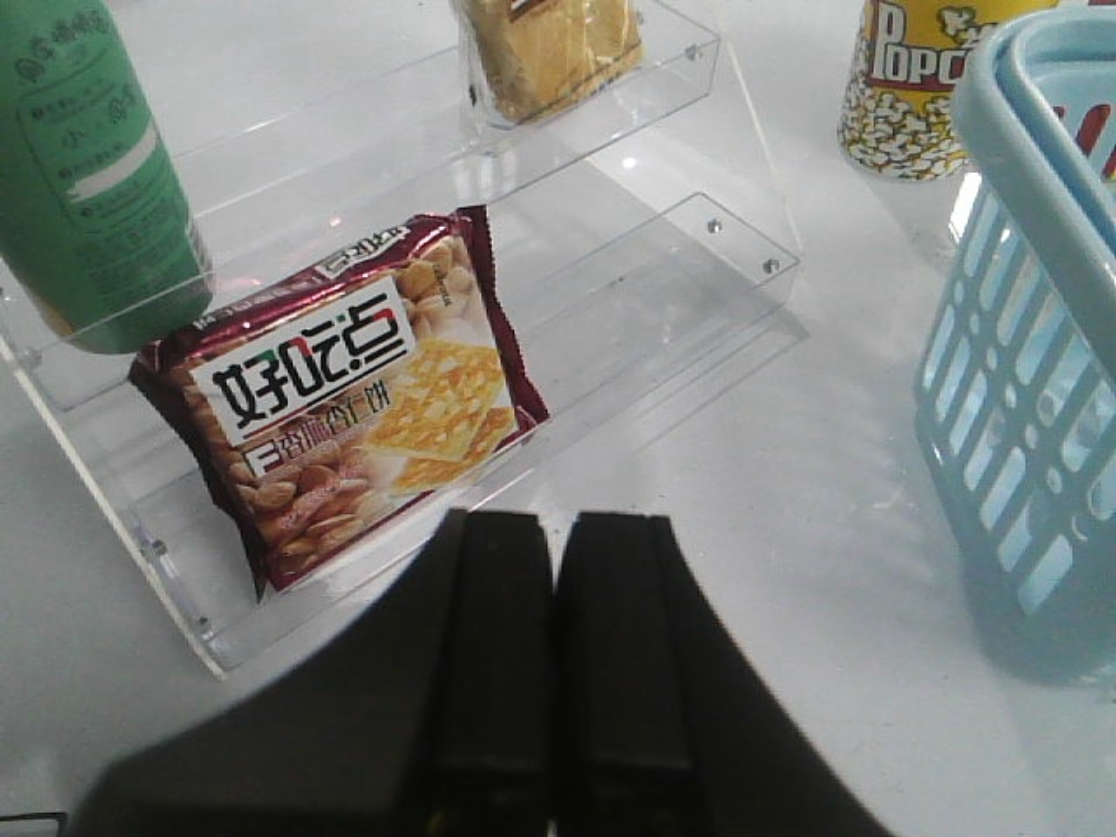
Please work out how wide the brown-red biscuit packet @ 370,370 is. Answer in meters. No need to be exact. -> It measures about 0.13m.
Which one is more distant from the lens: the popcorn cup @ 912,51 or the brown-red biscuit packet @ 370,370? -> The popcorn cup, I'd say.
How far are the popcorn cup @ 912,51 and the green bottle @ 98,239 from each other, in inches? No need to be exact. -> Around 17in.
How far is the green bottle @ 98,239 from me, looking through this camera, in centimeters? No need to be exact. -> Somewhere near 29cm.
